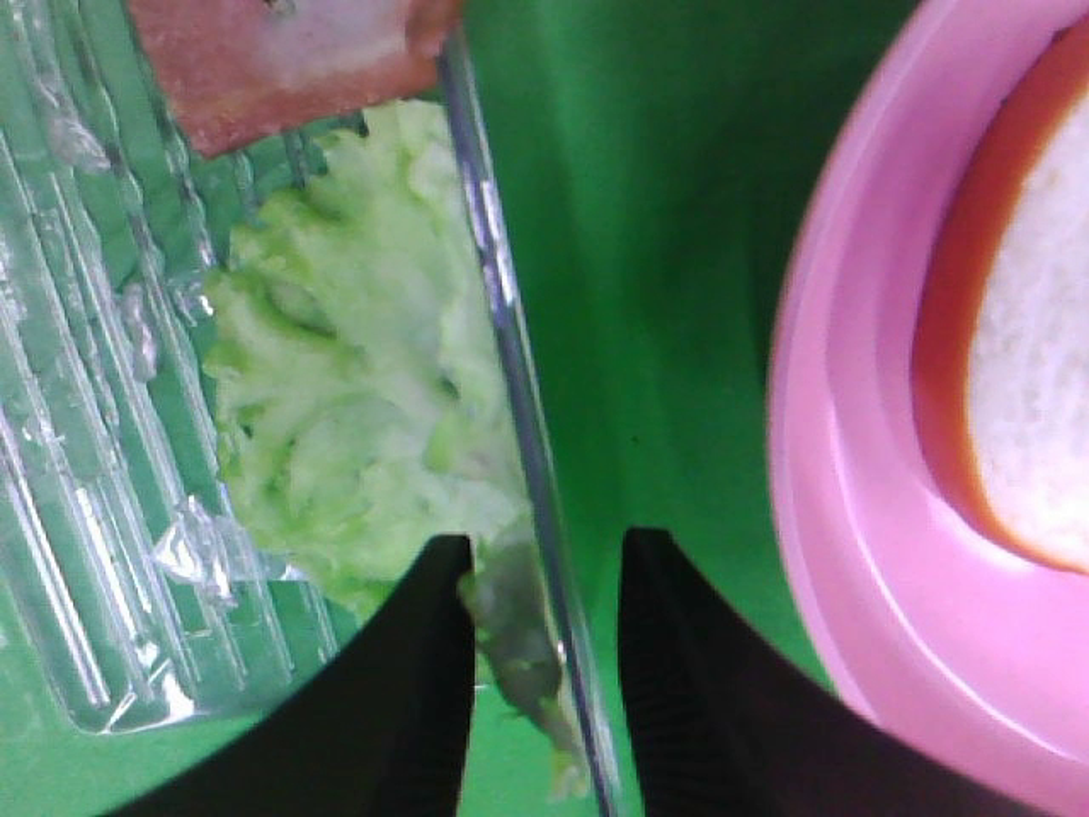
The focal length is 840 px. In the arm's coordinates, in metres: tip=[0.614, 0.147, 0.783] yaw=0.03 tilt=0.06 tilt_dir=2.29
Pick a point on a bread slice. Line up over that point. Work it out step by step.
Bread slice: at (999, 356)
Where the gripper would land: (545, 455)
Error right in the picture ≈ 0.071 m
Error up in the picture ≈ 0.030 m
Picture right, in the arm's axes = (cos(yaw), sin(yaw)) = (cos(0.03), sin(0.03)) = (1.000, 0.030)
Picture up, in the arm's axes = (-sin(yaw), cos(yaw)) = (-0.030, 1.000)
Move = error right * picture right + error up * picture up = 0.071 * (1.000, 0.030) + 0.030 * (-0.030, 1.000) = (0.070, 0.032) m
New position = tip + move = (0.614, 0.147) + (0.070, 0.032) = (0.684, 0.179) m
Distance to move = sqrt(0.070^2 + 0.032^2) = 0.077 m
Lined up before moving (within 0.02 m)? 0.077 >= 0.02, so no
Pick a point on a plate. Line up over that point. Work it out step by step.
Plate: at (946, 637)
Where the gripper would land: (545, 455)
Error right in the picture ≈ 0.077 m
Error up in the picture ≈ -0.028 m
Picture right, in the arm's axes = (cos(yaw), sin(yaw)) = (cos(0.03), sin(0.03)) = (1.000, 0.030)
Picture up, in the arm's axes = (-sin(yaw), cos(yaw)) = (-0.030, 1.000)
Move = error right * picture right + error up * picture up = 0.077 * (1.000, 0.030) + (-0.028) * (-0.030, 1.000) = (0.078, -0.026) m
New position = tip + move = (0.614, 0.147) + (0.078, -0.026) = (0.692, 0.121) m
Distance to move = sqrt(0.078^2 + (-0.026)^2) = 0.082 m
Lined up before moving (within 0.02 m)? 0.082 >= 0.02, so no
